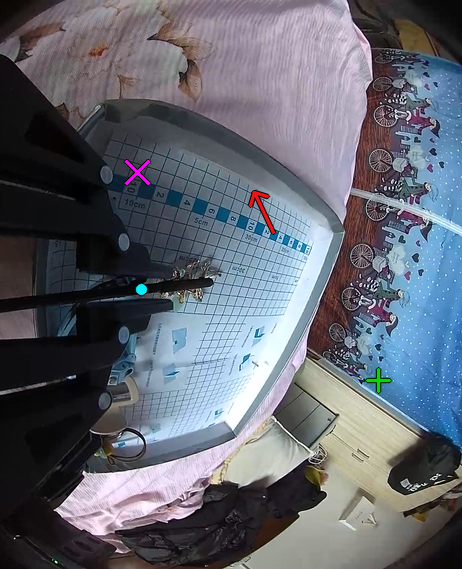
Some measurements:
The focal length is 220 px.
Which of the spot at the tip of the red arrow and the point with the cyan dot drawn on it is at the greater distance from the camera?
The spot at the tip of the red arrow is the more distant one.

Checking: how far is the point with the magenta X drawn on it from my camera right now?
I'd estimate 0.110m.

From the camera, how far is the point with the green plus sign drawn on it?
Around 0.687m.

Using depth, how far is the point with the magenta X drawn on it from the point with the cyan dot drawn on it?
Around 0.070m.

